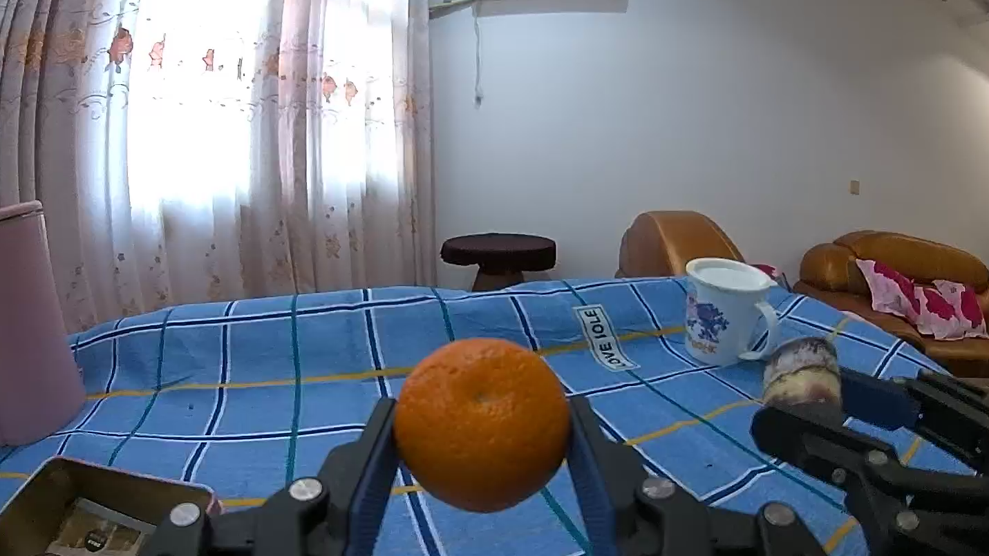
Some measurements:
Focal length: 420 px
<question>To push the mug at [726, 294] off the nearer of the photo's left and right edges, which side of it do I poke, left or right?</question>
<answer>left</answer>
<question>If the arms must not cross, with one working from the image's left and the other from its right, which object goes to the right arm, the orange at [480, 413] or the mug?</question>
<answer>the mug</answer>
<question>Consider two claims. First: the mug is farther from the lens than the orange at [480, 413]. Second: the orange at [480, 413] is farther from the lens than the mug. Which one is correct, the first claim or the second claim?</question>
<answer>the first claim</answer>
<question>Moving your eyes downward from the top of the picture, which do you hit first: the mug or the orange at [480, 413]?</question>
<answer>the mug</answer>
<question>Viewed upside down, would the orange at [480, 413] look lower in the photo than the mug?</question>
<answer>no</answer>
